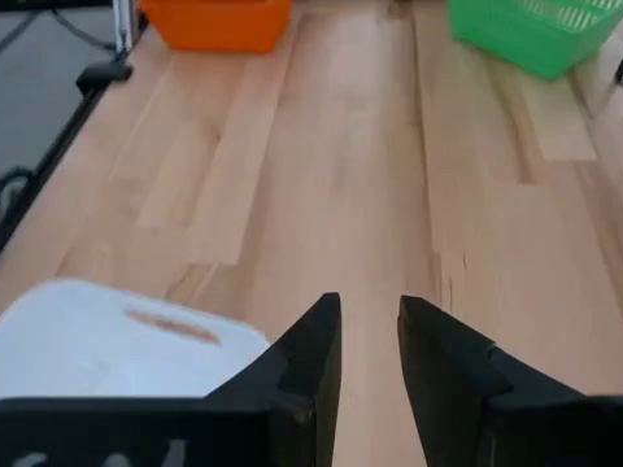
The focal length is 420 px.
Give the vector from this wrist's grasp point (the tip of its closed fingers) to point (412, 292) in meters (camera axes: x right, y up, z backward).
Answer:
(0.049, -0.020, -0.166)

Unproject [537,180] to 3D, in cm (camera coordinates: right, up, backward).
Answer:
(17.6, 4.1, -31.7)

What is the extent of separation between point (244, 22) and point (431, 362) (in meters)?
0.449

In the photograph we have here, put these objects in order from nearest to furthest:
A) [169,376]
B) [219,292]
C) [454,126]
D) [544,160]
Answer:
[169,376] < [219,292] < [544,160] < [454,126]

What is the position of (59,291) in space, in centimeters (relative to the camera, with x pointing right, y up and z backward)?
(-12.7, -2.9, -21.9)

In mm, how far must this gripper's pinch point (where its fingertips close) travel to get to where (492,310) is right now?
182

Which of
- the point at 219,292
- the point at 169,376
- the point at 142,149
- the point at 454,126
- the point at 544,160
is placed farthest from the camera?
the point at 142,149

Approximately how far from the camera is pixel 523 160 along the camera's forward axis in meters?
0.331

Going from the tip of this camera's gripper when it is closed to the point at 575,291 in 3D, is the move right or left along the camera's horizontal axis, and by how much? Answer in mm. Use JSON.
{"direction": "right", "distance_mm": 152}

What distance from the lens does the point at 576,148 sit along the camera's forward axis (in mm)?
331

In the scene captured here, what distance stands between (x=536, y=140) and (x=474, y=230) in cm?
11.3

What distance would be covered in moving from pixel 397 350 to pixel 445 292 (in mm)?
52

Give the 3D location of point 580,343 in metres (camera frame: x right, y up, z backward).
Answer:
(0.160, -0.065, -0.239)

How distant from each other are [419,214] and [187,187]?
0.193 m

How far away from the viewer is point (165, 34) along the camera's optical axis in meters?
0.483

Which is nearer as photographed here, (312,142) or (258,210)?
(258,210)

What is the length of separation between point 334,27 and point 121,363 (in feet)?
1.368

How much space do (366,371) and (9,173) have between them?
35.0cm

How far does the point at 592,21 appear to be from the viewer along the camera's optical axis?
0.350 metres

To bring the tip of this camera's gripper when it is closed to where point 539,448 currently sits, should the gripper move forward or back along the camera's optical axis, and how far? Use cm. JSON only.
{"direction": "back", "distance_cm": 6.1}

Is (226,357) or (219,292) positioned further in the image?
(219,292)

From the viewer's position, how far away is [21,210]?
36.8 centimetres

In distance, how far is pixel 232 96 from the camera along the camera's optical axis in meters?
0.433

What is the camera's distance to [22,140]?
180.7 cm

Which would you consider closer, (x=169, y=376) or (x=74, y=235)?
(x=169, y=376)

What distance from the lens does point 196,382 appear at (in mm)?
256

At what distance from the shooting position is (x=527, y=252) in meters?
0.281
